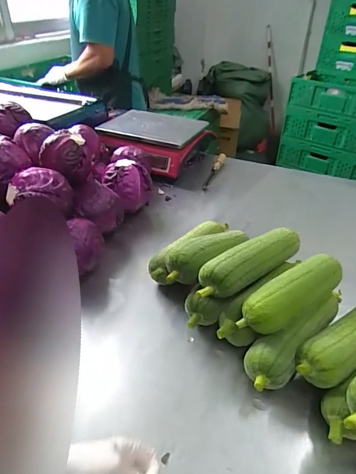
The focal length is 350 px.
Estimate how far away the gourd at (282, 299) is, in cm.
48.5
